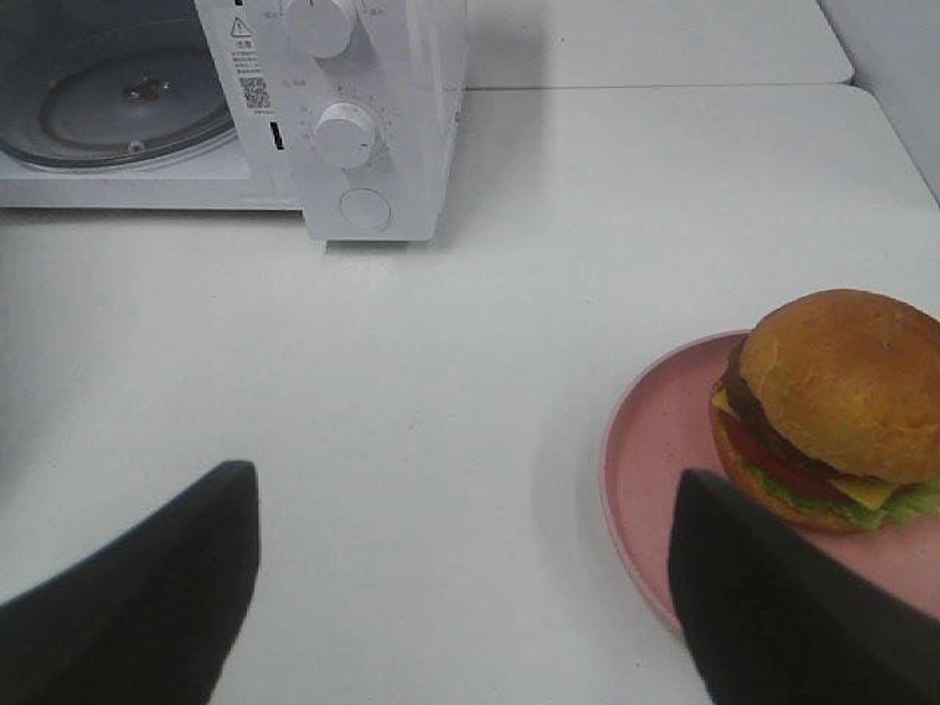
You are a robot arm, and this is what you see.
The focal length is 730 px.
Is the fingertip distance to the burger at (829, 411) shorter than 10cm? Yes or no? no
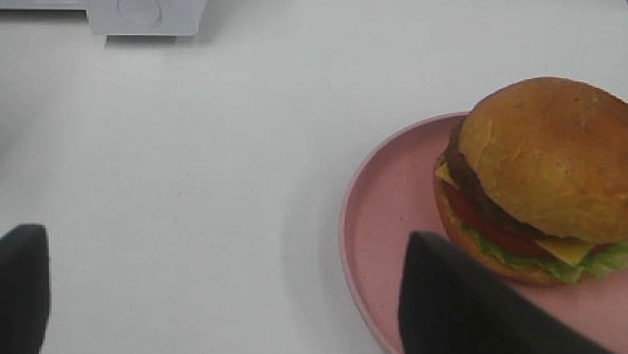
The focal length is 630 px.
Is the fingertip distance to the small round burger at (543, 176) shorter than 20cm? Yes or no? no
